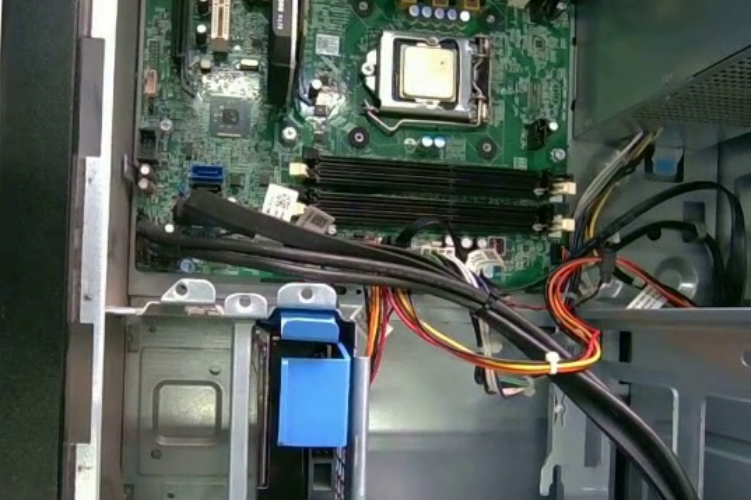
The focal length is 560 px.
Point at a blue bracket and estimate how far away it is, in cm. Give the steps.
Position in the image: (313, 386)
Opposite edges: (313, 446), (316, 312)
Apparent size = √((316 - 313)² + (446 - 312)²) = 134 px
Physical size ≈ 3.9 cm
Distance from the camera = focal length · physical size / apparent size = 560 · 3.9 / 134 = 16.3 cm
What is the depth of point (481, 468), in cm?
33.2
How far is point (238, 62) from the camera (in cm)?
30.0
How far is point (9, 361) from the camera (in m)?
0.14
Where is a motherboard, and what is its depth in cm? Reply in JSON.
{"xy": [351, 104], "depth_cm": 30.7}
